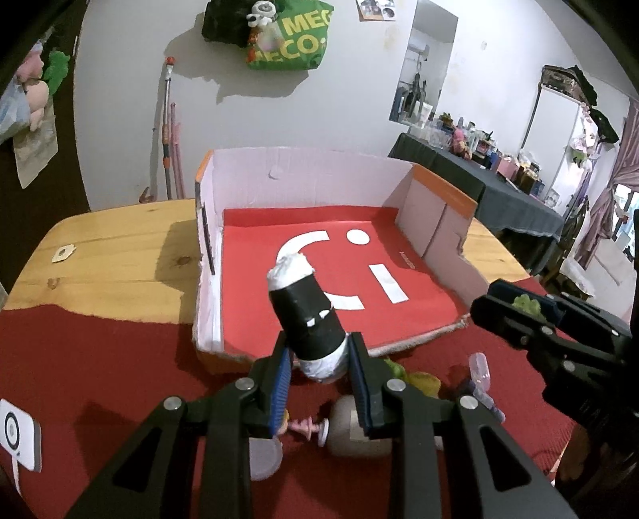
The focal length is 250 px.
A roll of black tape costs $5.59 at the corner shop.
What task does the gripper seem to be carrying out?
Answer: It seems to be moving a black and silver wrapped object into or out of an open box.
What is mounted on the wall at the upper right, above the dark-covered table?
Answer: A mirror
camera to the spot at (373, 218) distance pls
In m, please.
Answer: 0.353 m
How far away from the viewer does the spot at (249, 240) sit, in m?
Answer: 0.286 m
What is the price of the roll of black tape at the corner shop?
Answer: $5.59
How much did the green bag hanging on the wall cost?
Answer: I can't tell the bag's cost from the photo.
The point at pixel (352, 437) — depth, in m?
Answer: 0.132 m
